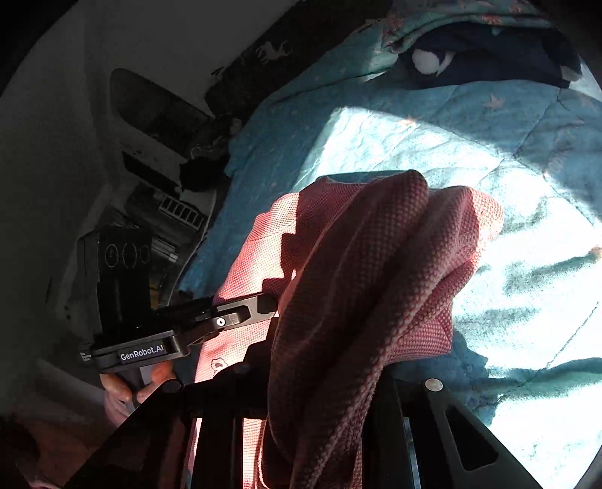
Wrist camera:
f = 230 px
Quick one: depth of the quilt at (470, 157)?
11.4 cm from the camera.
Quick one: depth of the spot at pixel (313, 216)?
14.0 cm from the camera.
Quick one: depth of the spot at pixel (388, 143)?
18.9 cm from the camera.
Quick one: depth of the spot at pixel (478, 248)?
7.7 cm from the camera.
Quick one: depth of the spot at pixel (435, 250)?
6.1 cm from the camera.
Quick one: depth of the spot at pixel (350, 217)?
7.8 cm from the camera.
